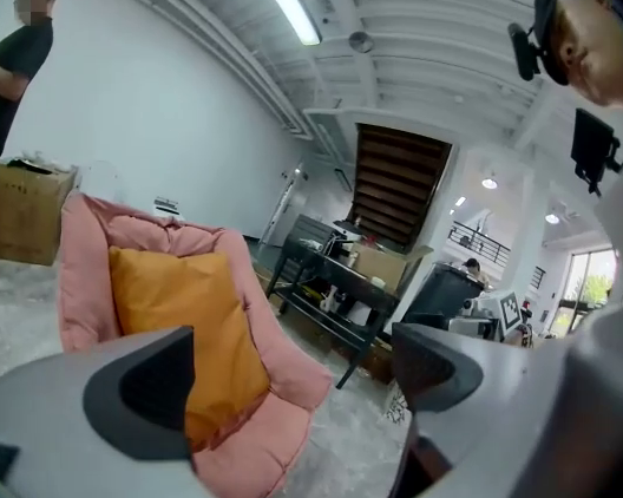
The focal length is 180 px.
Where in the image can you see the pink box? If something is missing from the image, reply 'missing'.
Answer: missing
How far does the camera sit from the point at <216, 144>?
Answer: 201 centimeters
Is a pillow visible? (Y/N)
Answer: Y
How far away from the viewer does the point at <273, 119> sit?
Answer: 256 centimeters
